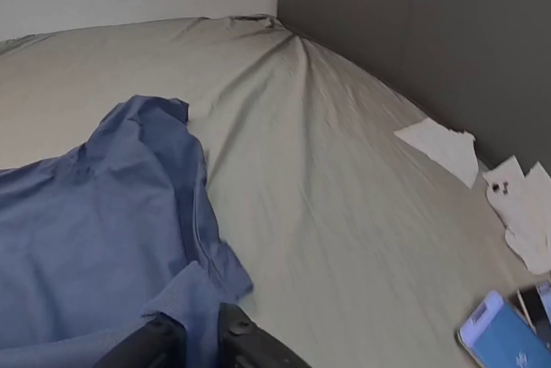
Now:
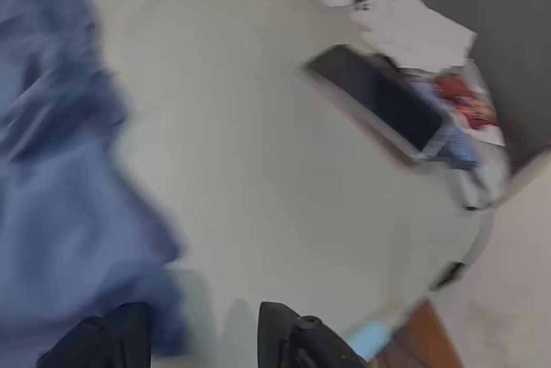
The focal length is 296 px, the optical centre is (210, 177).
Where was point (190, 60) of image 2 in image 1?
[355, 355]
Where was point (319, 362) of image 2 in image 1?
on the gripper
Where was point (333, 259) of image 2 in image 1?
out of view
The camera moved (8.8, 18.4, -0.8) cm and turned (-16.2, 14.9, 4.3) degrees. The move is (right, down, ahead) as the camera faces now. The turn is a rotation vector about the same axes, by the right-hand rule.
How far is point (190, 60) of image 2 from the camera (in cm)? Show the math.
Same point in image 1: (355, 355)
Lens distortion: too large to triangulate
Estimated depth: about 26.3 cm
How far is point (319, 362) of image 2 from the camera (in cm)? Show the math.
Same point in image 1: it moves with the camera, so can't triangulate
Estimated depth: about 8.1 cm
